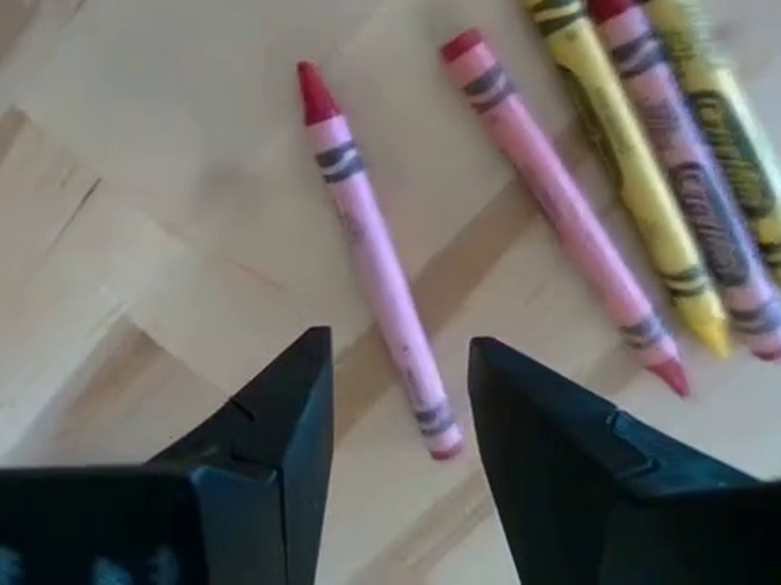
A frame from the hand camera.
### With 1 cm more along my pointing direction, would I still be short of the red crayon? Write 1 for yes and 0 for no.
1

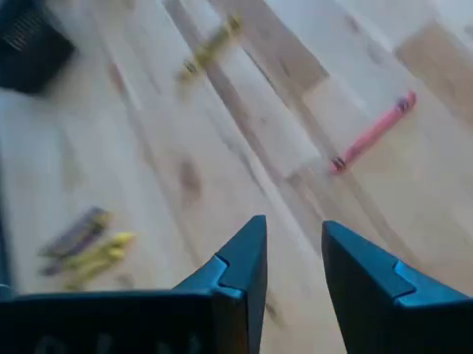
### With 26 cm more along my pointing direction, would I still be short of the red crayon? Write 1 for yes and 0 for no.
0

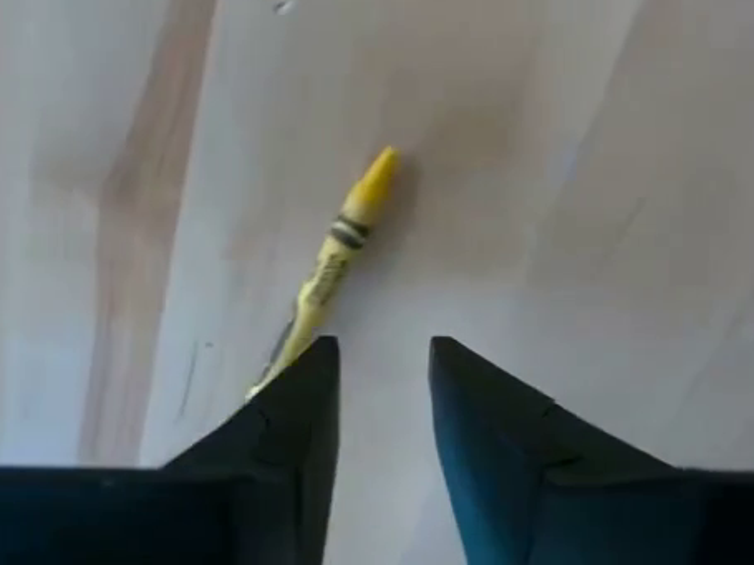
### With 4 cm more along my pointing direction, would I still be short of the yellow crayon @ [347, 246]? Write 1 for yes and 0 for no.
0

